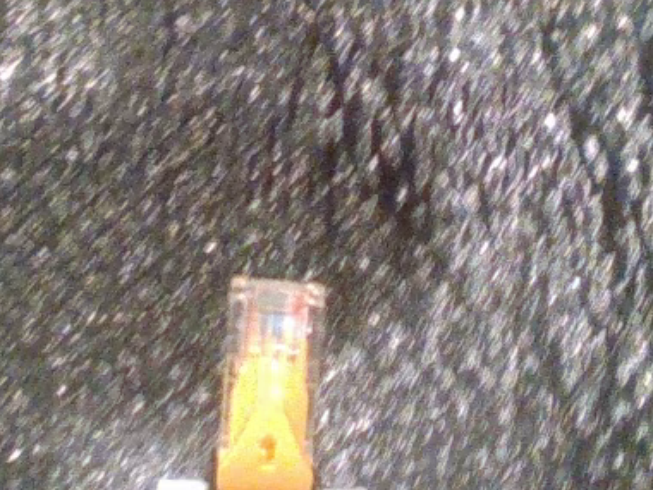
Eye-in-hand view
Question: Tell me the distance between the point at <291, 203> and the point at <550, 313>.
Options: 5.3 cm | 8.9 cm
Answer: 8.9 cm

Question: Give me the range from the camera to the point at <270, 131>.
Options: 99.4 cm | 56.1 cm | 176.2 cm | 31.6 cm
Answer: 31.6 cm

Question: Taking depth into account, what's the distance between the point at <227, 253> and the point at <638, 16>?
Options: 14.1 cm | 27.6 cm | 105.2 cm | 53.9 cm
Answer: 14.1 cm

